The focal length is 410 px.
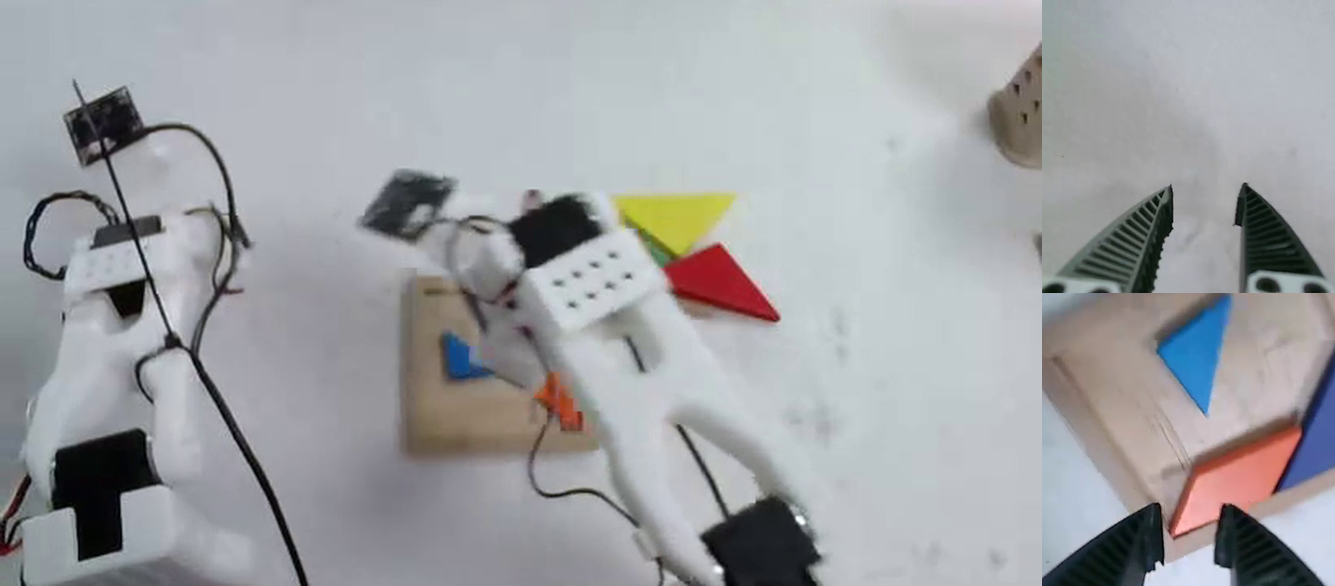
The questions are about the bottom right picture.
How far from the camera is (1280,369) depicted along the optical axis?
0.560 ft

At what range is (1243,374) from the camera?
6.75 inches

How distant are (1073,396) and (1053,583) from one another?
95 mm

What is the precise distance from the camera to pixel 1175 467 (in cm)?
18.7

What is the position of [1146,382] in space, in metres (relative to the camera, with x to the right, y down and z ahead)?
(-0.017, -0.024, 0.172)

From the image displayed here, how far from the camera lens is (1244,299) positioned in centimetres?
16.1

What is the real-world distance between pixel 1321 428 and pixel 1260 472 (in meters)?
0.031

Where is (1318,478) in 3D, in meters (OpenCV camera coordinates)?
(0.057, 0.017, 0.182)

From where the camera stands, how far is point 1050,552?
0.204m

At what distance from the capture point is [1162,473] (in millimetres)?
188

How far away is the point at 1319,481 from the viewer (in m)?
0.182

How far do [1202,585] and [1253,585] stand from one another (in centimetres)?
12.7

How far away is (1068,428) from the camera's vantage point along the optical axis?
17.8 cm

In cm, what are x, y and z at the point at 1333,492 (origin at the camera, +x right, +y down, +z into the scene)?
(6.7, 2.5, 19.3)

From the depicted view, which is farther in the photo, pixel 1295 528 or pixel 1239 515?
pixel 1295 528

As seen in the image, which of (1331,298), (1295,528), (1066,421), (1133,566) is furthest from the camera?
(1295,528)

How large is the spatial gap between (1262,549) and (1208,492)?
7.8 cm

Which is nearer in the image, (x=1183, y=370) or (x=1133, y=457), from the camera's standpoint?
(x=1183, y=370)

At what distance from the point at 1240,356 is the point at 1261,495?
61 mm

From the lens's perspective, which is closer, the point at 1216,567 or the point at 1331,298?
the point at 1331,298

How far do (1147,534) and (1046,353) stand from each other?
91 mm

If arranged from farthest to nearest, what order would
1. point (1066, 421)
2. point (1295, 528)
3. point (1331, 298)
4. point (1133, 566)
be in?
1. point (1295, 528)
2. point (1066, 421)
3. point (1331, 298)
4. point (1133, 566)

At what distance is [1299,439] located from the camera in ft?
0.581
